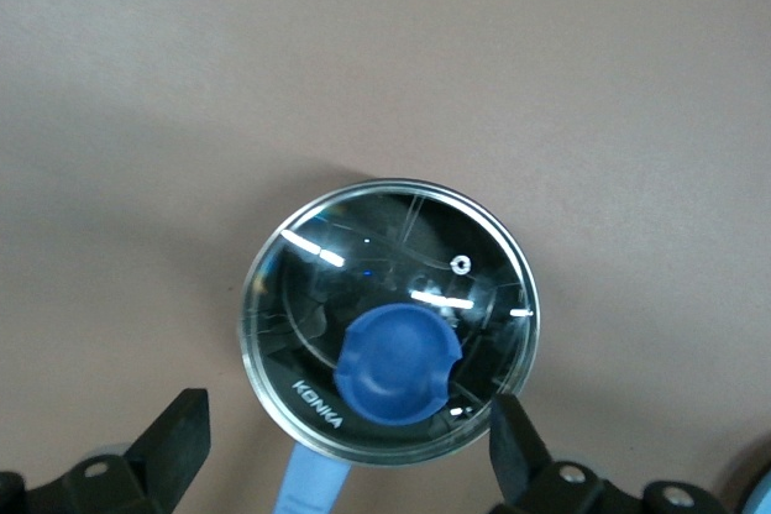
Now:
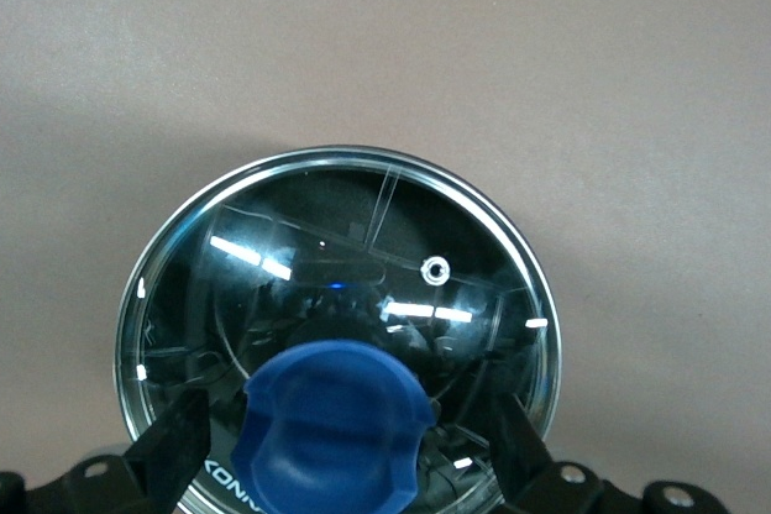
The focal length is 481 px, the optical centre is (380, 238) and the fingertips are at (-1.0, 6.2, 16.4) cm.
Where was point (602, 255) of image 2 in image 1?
[573, 260]
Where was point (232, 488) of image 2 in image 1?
[315, 405]
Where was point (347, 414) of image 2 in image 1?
[406, 351]
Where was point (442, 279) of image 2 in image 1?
[465, 271]
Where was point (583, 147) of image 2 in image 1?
[563, 180]
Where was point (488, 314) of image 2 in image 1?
[484, 303]
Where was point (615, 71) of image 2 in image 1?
[590, 125]
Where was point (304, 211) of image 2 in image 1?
[356, 218]
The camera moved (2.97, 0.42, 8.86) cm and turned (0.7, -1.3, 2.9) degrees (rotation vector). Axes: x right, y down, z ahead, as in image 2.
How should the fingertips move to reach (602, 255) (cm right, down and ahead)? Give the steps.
Match in image 1: (573, 260)
Lens distortion: small
Corrected for the turn = (573, 260) rotated by (-0.7, 1.3, -2.9) degrees = (587, 256)
Disparity in x = 587 − 602 = -15 px
Pixels from centre = 587 − 380 = 207 px
Depth = (focal length × move right − pixels from centre × move ahead) / disparity = (481 × 2.97 − 207 × 8.86) / (-15) = (1428.57 − 1834.02) / (-15) = -405.45 / (-15) = 27.0 cm
Right of the camera = (x − centre x) × depth / focal length = (602 − 380) × 27.0 / 481 = 12.5 cm
Down from the camera = (y − centre y) × depth / focal length = (255 − 238) × 27.0 / 481 = 1.0 cm
From the fingertips = (right, down, depth) − fingertips = (12.5, 1.0, 27.0) − (-1.0, 6.2, 16.4) = (13.5, -5.2, 10.6) cm
Would closing now pinch that exact spot? no
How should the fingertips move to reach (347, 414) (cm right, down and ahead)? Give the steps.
Match in image 1: (406, 351)
Lens distortion: small
Corrected for the turn = (406, 351) rotated by (-0.7, 1.3, -2.9) degrees = (423, 356)
Disparity in x = 423 − 347 = 76 px
Pixels from centre = 423 − 380 = 43 px
Depth = (focal length × move right − pixels from centre × move ahead) / disparity = (481 × 2.97 − 43 × 8.86) / 76 = (1428.57 − 380.98) / 76 = 1047.59 / 76 = 13.8 cm
Right of the camera = (x − centre x) × depth / focal length = (347 − 380) × 13.8 / 481 = -0.9 cm
Down from the camera = (y − centre y) × depth / focal length = (414 − 238) × 13.8 / 481 = 5.0 cm
From the fingertips = (right, down, depth) − fingertips = (-0.9, 5.0, 13.8) − (-1.0, 6.2, 16.4) = (0.1, -1.2, -2.6) cm
Would closing now pinch that exact spot? maybe
